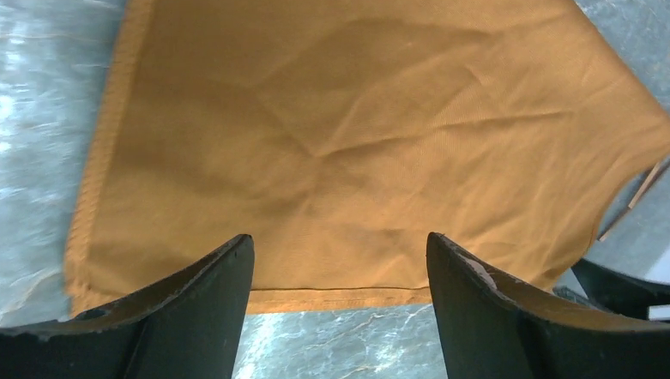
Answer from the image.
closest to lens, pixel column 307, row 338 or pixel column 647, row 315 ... pixel column 307, row 338
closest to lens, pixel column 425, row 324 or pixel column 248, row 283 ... pixel column 248, row 283
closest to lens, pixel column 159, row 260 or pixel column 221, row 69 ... pixel column 221, row 69
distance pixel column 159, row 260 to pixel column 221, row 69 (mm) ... 97
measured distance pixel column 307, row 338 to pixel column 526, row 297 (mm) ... 215
